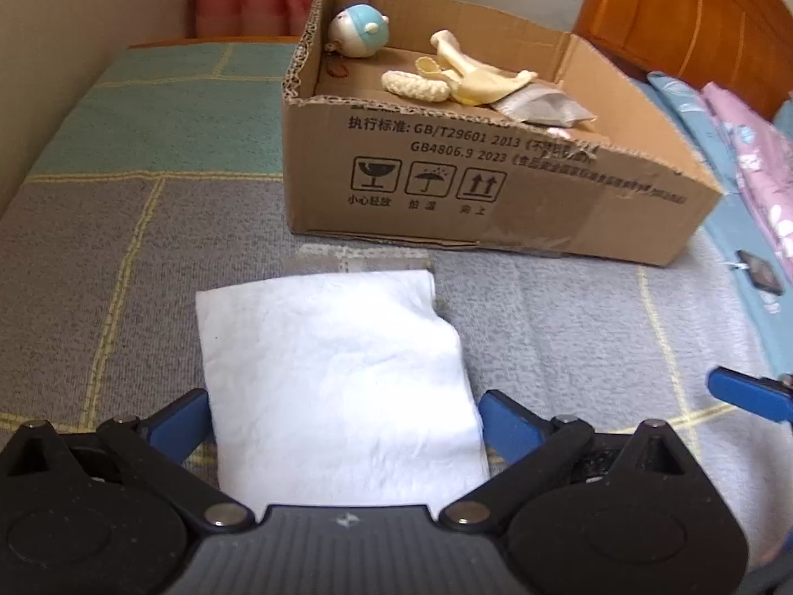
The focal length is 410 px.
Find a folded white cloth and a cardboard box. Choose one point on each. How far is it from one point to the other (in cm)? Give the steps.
Folded white cloth: at (336, 371), depth: about 13.9 cm
Cardboard box: at (495, 190), depth: about 17.7 cm
Offset across the image: about 10.4 cm
Depth offset = 17.7 - 13.9 = 3.8 cm
Straight-line distance = sqrt(offset across the image^2 + depth offset^2) = sqrt(10.4^2 + 3.8^2) = 11.1 cm
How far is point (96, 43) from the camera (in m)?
0.292
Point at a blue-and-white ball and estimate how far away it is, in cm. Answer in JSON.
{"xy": [360, 28], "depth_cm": 27.2}
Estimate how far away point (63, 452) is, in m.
0.069
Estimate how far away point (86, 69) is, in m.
0.284
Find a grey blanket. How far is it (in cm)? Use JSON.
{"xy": [560, 323], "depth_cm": 19.4}
